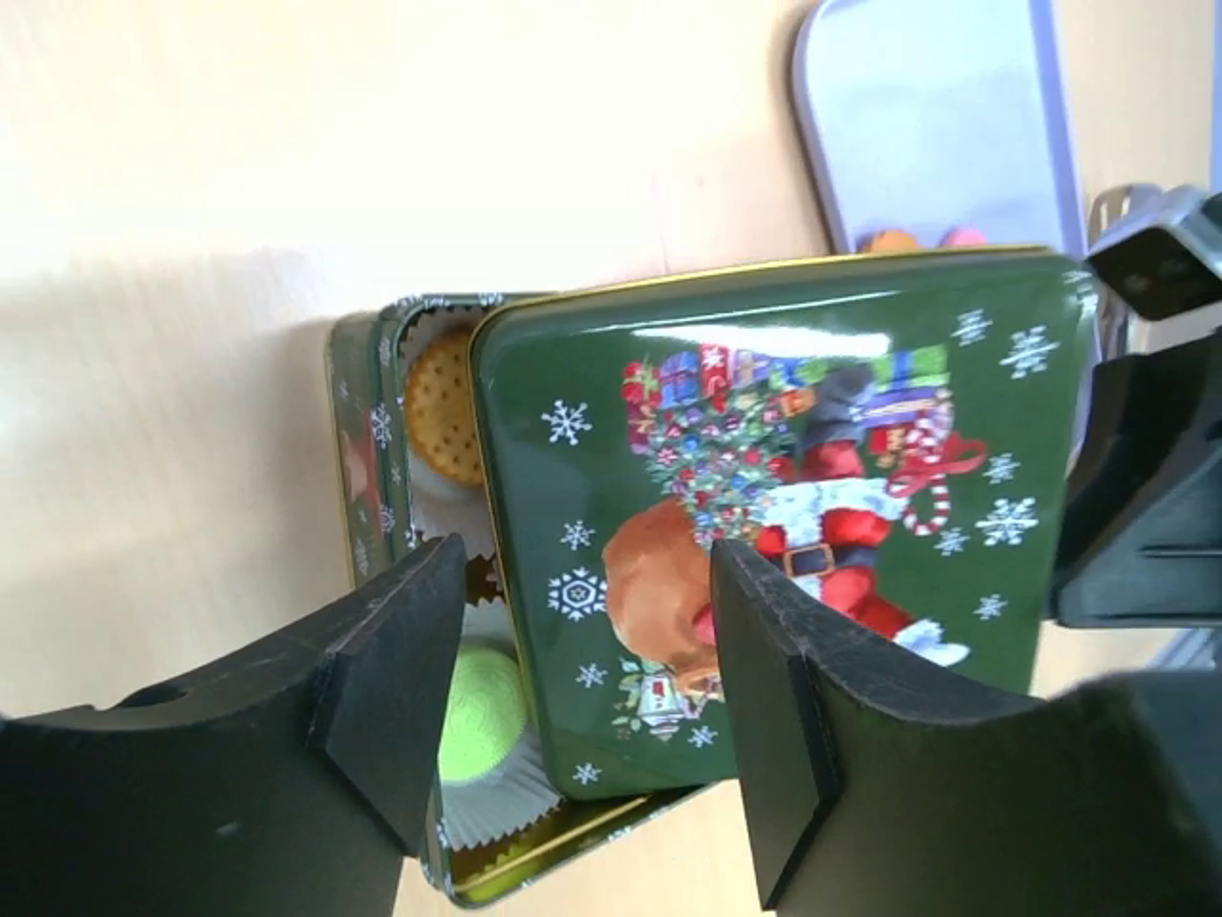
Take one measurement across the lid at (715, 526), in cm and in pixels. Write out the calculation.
Physical span: about 16.3 cm
Endpoints: (502, 558), (1065, 474)
Span in the image = sqrt((1065 - 502)^2 + (558 - 474)^2) = 569 px
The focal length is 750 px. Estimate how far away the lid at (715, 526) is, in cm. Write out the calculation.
Depth = focal length * physical span / span in the image = 750 * 16.3 / 569 = 21.5 cm
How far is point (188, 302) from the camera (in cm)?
19.8
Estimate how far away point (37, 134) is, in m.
0.176
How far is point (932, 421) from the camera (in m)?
0.204
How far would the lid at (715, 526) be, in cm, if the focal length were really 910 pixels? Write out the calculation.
Depth = focal length * physical span / span in the image = 910 * 16.3 / 569 = 26.1 cm
